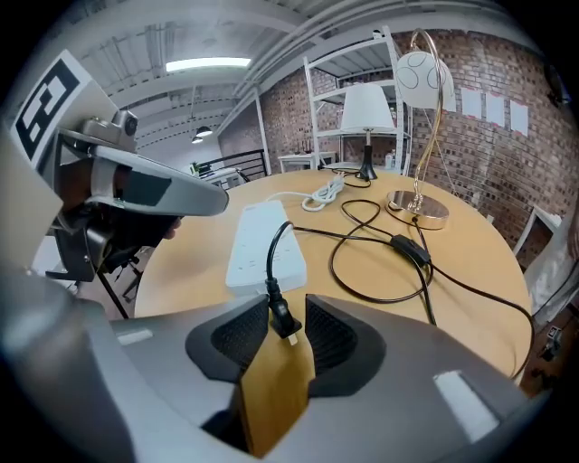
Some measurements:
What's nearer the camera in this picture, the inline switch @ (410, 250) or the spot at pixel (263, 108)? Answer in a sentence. Between the inline switch @ (410, 250) and the spot at pixel (263, 108), the one that comes first in depth is the inline switch @ (410, 250).
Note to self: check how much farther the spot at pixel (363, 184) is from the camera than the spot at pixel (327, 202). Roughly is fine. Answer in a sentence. From the camera, the spot at pixel (363, 184) is more distant than the spot at pixel (327, 202) by 129 millimeters.
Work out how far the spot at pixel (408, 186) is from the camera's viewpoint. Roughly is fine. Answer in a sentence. By my estimate, the spot at pixel (408, 186) is 390 millimeters from the camera.
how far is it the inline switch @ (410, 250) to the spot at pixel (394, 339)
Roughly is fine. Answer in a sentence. Going straight from the inline switch @ (410, 250) to the spot at pixel (394, 339) covers 156 millimeters.
